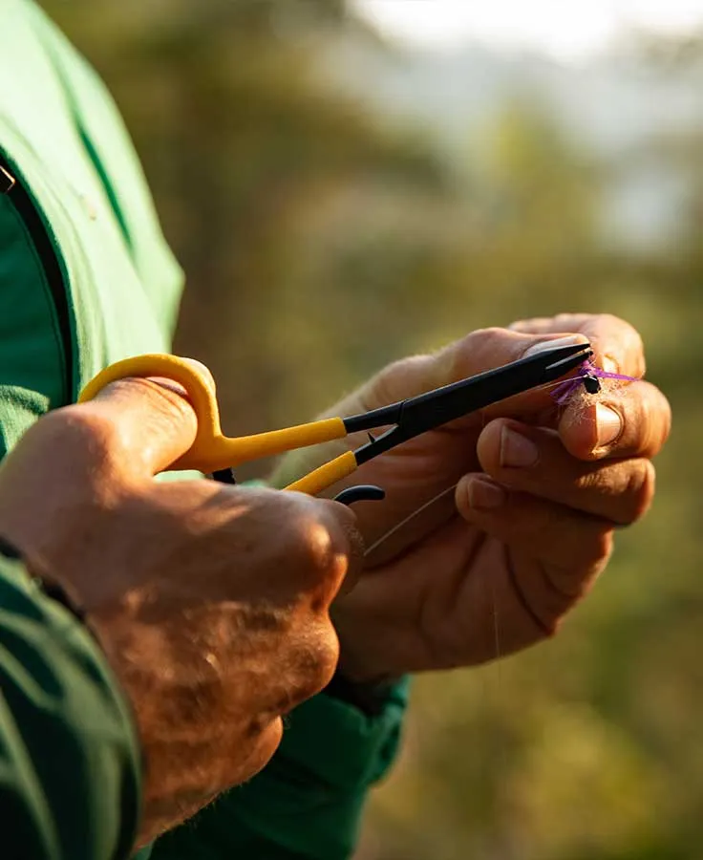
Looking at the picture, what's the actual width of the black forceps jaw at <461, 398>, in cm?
0.9 centimetres
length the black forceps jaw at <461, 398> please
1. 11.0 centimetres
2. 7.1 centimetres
2.
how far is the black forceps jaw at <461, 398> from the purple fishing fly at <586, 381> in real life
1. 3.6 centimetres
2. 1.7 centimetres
1.
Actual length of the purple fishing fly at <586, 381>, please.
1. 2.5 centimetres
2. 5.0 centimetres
1.
